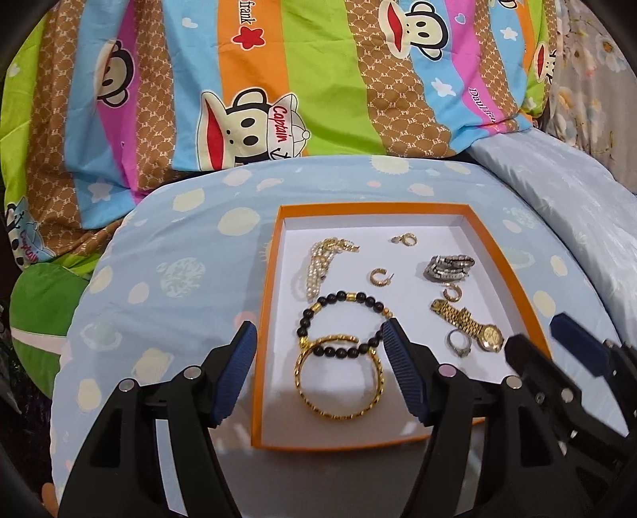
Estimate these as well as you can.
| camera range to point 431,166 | 36 cm |
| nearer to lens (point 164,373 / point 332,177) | point 164,373 |
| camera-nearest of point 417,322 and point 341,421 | point 341,421 |
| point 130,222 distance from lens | 29 cm |
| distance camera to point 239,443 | 12 cm |
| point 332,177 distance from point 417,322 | 23 cm |
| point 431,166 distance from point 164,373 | 45 cm |
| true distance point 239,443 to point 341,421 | 7 cm |
